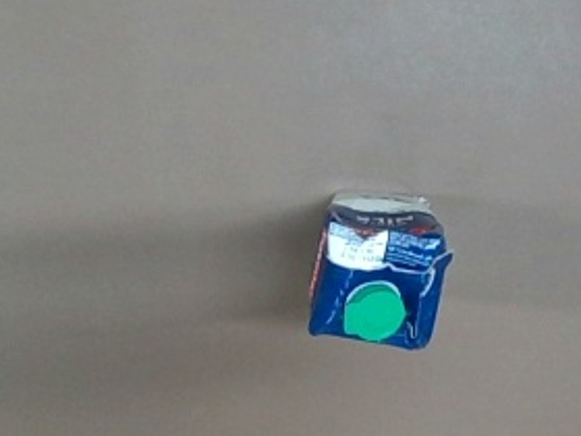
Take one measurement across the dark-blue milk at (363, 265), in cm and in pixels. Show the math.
True size: about 7.3 cm
Opposite edges: (316, 258), (445, 278)
Apparent size = sqrt((445 - 316)^2 + (278 - 258)^2) = 131 px
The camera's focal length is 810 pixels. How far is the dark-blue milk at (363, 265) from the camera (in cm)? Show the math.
Depth = focal length * true size / apparent size = 810 * 7.3 / 131 = 45.1 cm
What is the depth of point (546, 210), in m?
0.64
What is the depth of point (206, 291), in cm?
64.0
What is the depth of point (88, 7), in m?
0.61
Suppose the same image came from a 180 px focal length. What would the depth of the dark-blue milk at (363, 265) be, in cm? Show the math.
Depth = focal length * true size / apparent size = 180 * 7.3 / 131 = 10.0 cm
